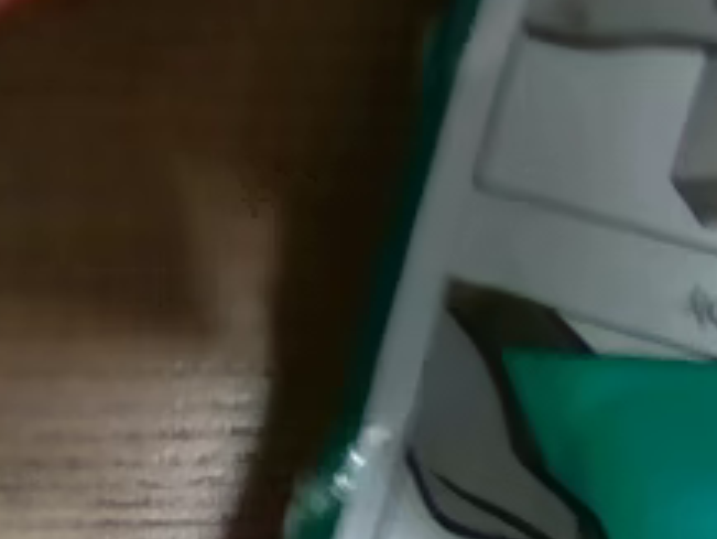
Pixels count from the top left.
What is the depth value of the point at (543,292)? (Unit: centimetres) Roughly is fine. approximately 10 centimetres
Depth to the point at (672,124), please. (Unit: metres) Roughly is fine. approximately 0.10 metres
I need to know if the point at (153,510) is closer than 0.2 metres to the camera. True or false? true
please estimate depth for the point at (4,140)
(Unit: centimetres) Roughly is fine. approximately 12 centimetres
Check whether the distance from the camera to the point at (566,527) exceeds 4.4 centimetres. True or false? true
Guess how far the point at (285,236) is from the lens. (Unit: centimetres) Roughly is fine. approximately 13 centimetres
